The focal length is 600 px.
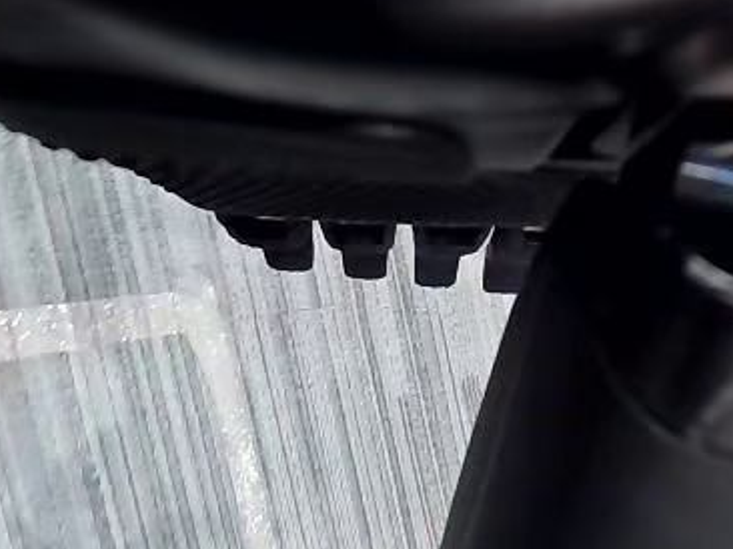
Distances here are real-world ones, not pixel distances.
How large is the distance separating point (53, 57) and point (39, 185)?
537 millimetres

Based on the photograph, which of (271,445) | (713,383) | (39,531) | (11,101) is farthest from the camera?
(271,445)

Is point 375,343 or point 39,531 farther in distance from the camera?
point 375,343

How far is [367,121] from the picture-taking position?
5.2cm

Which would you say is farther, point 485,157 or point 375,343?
point 375,343

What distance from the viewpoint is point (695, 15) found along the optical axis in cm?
4.1

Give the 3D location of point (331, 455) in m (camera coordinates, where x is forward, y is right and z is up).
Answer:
(0.629, -0.038, -0.195)

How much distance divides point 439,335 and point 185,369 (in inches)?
11.42

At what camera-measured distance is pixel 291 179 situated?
2.50 inches

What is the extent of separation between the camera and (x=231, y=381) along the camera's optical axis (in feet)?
1.95

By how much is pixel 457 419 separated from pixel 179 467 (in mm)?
319

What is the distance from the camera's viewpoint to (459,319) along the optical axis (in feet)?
2.37

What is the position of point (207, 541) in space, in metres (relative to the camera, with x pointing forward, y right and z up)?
(0.566, -0.154, -0.259)

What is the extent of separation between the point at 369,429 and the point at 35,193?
0.39 metres

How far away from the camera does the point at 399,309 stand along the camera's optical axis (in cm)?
68.7

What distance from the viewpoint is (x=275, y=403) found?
0.61 metres

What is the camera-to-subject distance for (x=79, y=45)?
66 mm

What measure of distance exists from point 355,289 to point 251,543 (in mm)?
284

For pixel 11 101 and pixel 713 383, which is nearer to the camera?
pixel 713 383

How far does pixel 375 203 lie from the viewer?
0.237 feet

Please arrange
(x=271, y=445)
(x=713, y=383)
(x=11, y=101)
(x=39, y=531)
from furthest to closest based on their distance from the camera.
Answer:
(x=271, y=445)
(x=39, y=531)
(x=11, y=101)
(x=713, y=383)

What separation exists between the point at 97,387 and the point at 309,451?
0.691 feet

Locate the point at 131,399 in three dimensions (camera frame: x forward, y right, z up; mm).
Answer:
(554, -213, -116)
